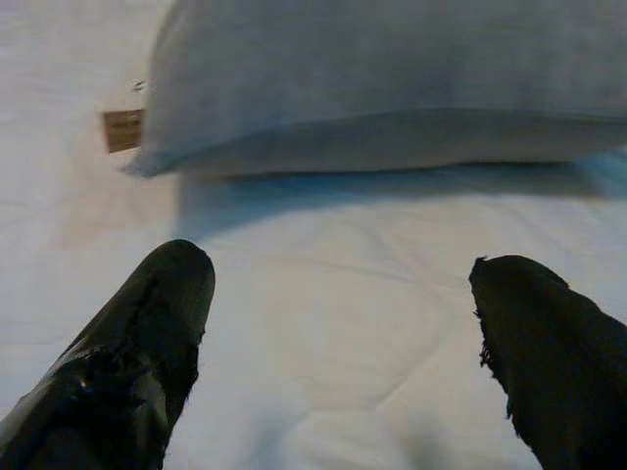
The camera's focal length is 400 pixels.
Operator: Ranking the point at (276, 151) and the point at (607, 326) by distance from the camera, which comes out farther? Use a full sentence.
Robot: When the point at (276, 151) and the point at (607, 326) are compared by camera distance, the farther is the point at (276, 151).
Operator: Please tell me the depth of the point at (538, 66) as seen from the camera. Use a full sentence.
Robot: The point at (538, 66) appears at a camera distance of 250 millimeters.
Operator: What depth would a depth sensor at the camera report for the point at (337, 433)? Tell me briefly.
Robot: The depth of the point at (337, 433) is 223 millimeters.
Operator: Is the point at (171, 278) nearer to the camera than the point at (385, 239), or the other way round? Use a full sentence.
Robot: For the point at (385, 239) versus the point at (171, 278), closer to the camera is the point at (171, 278).
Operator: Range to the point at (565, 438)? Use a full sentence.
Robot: Seen from the camera, the point at (565, 438) lies at a depth of 68 millimeters.
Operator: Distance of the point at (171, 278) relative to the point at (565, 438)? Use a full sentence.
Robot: The point at (565, 438) and the point at (171, 278) are 77 millimeters apart.
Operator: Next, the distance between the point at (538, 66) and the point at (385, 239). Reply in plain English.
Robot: Straight-line distance, the point at (538, 66) to the point at (385, 239): 152 millimeters.
